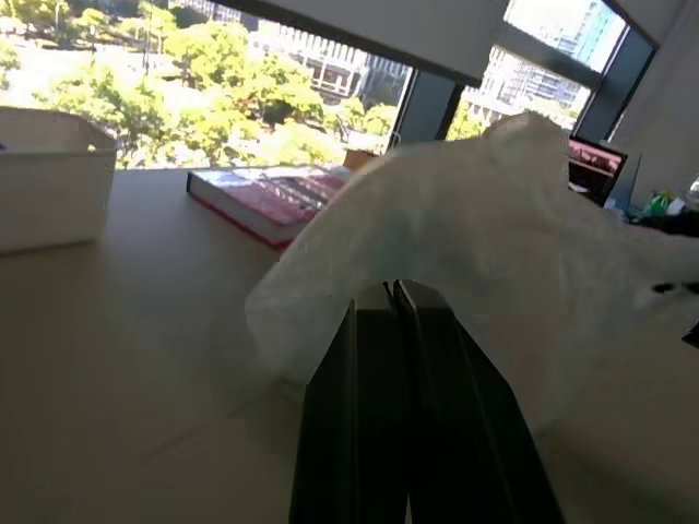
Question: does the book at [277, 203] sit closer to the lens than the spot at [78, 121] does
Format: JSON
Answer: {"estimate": false}

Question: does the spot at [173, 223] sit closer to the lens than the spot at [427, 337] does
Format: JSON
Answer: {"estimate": false}

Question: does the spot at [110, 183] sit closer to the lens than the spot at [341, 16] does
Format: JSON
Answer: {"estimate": true}

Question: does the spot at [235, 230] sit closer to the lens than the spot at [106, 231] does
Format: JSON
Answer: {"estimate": false}

